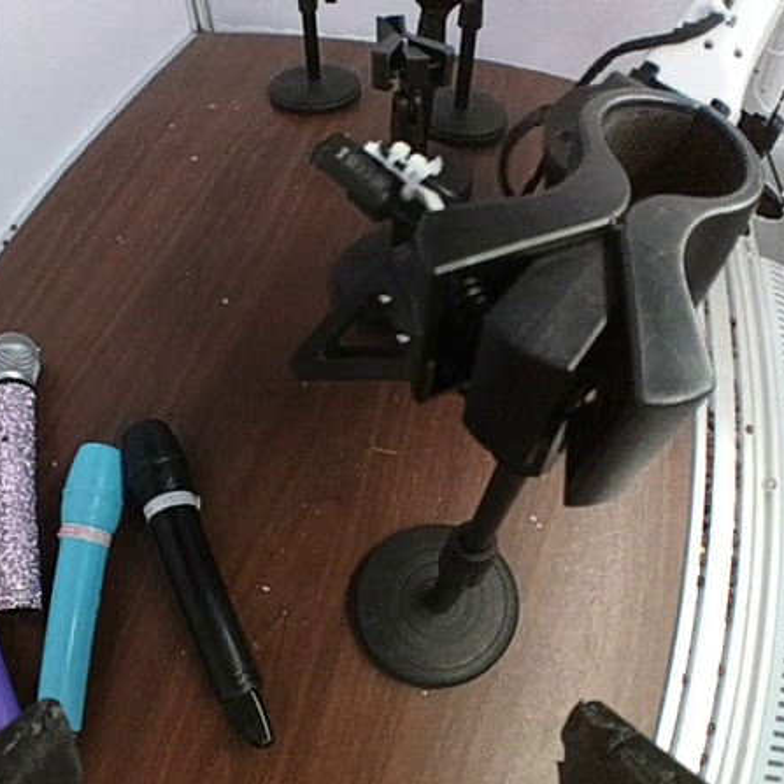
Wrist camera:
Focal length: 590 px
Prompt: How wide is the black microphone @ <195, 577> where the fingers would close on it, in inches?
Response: Around 1.3 in across.

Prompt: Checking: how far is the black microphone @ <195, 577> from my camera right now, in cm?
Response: Around 36.3 cm.

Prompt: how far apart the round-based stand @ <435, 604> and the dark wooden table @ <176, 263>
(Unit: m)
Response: About 0.380 m, straight-line.

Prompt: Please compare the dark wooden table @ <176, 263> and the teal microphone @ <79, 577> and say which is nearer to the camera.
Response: Going with the teal microphone.

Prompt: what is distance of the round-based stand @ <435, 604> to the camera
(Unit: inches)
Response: About 13.8 in.

